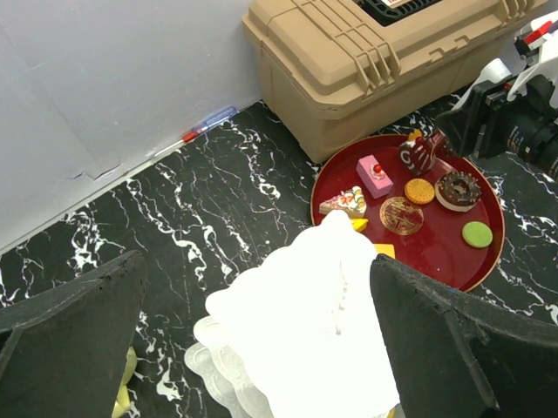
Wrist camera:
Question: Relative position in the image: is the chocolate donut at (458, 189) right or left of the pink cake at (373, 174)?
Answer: right

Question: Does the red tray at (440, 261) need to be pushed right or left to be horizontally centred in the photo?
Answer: left

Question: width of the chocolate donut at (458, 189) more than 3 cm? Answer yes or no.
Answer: Yes

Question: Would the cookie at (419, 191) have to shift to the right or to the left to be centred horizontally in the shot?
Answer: left

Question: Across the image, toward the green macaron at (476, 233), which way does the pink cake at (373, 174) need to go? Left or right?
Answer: right

